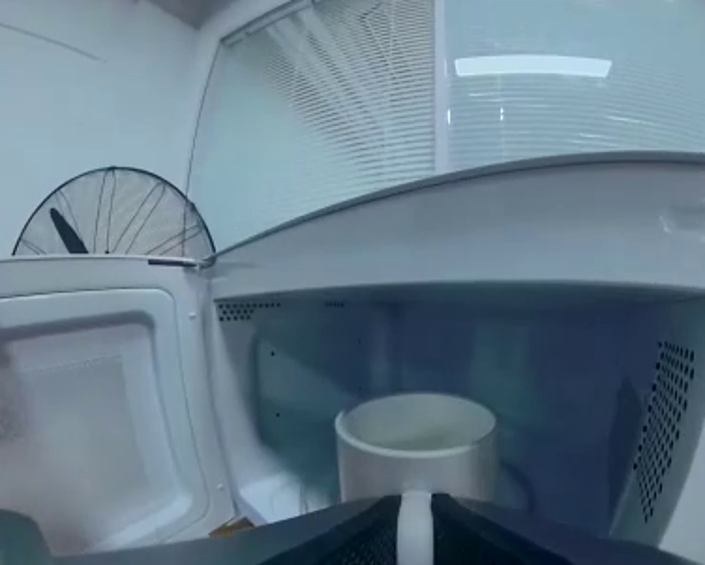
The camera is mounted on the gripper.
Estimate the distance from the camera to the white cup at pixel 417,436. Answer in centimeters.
about 14.0cm
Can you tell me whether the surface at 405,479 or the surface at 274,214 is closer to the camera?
the surface at 405,479
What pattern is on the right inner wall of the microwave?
A grid of small dark holes
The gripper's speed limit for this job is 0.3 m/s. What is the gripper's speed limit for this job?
The gripper's speed limit is 0.3 m/s.
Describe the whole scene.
A gripper is at the handle of a white mug in front of an open microwave, whose door is swung out to the left. Behind it are a round fan with a wire cage and a window with horizontal blinds.
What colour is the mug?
White
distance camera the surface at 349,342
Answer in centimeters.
about 35.2cm
